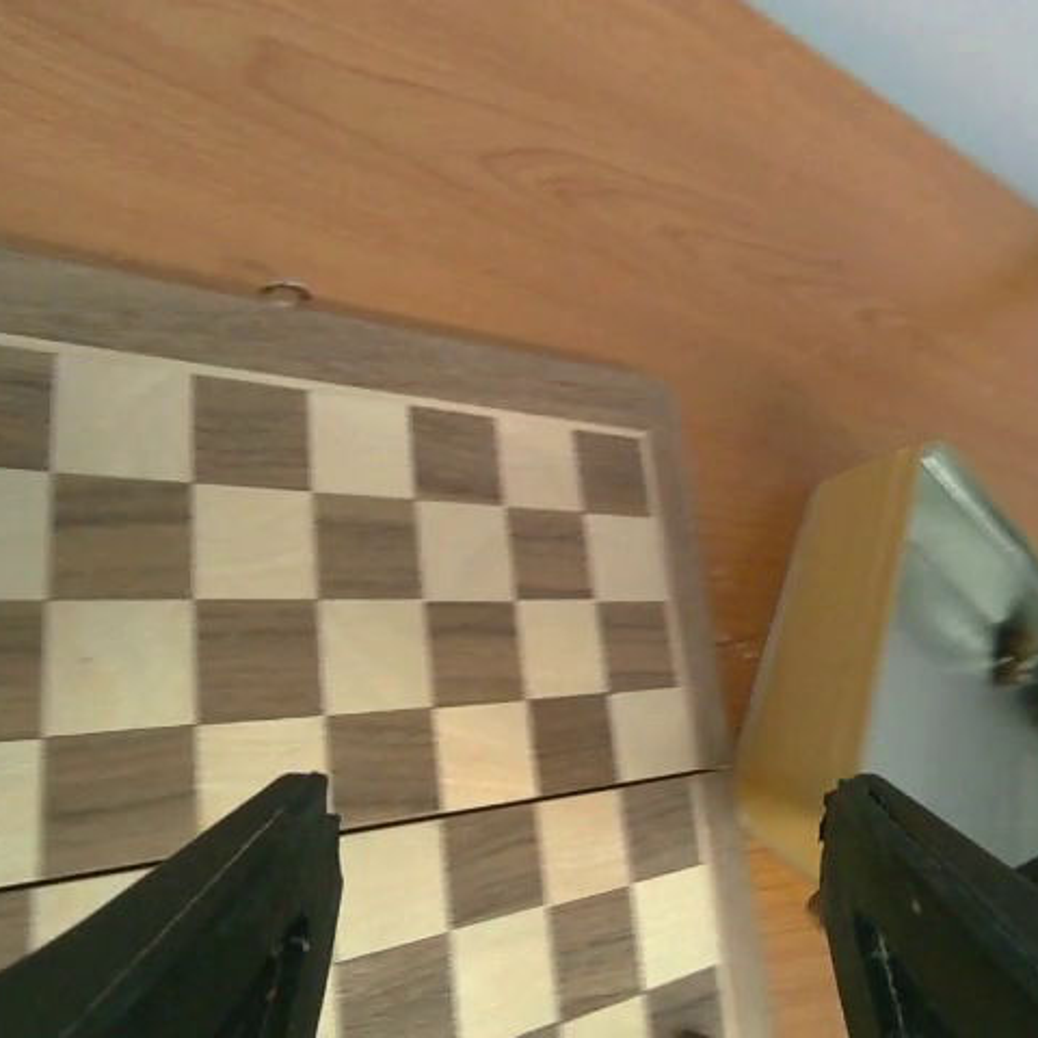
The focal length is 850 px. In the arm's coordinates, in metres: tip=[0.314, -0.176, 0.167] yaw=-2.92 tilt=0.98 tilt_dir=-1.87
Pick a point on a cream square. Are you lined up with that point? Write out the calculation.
Cream square: pixel (117, 658)
Where the gripper would land if it went straight down: (246, 840)
Gap right in the image ~ -0.034 m
Gap up in the image ~ 0.038 m
Image right, in the arm's axes = (cos(yaw), sin(yaw)) = (cos(-2.92), sin(-2.92)) = (-0.976, -0.220)
Image up, in the arm's axes = (-sin(yaw), cos(yaw)) = (0.220, -0.976)
Move = gap right * image right + gap up * image up = -0.034 * (-0.976, -0.220) + 0.038 * (0.220, -0.976) = (0.042, -0.030) m
New position = tip + move = (0.314, -0.176) + (0.042, -0.030) = (0.356, -0.206) m
Length of the move = sqrt(0.042**2 + (-0.030)**2) = 0.052 m
Lined up (within 0.02 m)? 0.052 >= 0.02, so no
